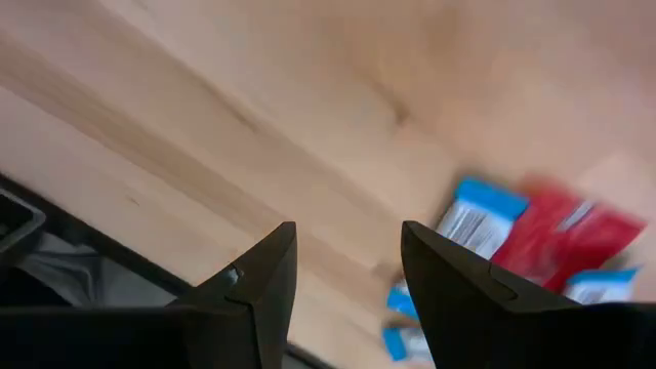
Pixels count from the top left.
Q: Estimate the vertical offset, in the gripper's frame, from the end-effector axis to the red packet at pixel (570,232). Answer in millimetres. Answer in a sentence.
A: In gripper coordinates, the vertical correction needed to align with the red packet at pixel (570,232) is 26 millimetres down.
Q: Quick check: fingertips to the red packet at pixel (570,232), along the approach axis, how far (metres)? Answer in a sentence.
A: Counting only the direction the gripper points, the red packet at pixel (570,232) is ahead of the jaw tips by 0.051 metres.
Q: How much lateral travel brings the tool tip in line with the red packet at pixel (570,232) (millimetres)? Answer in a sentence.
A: The TCP must translate sideways to align with the red packet at pixel (570,232), by 111 millimetres to the right.
